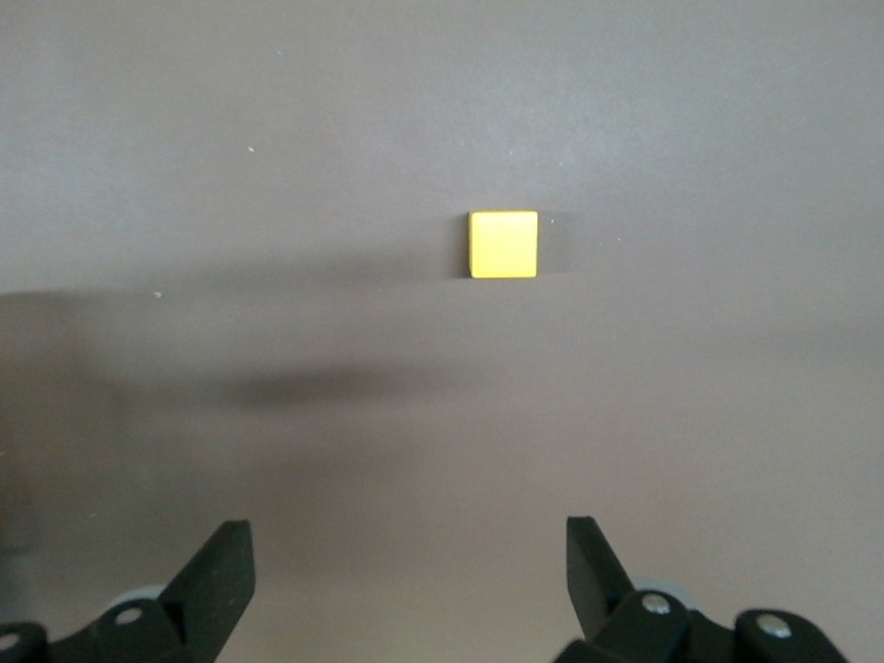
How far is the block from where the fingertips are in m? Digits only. 0.285
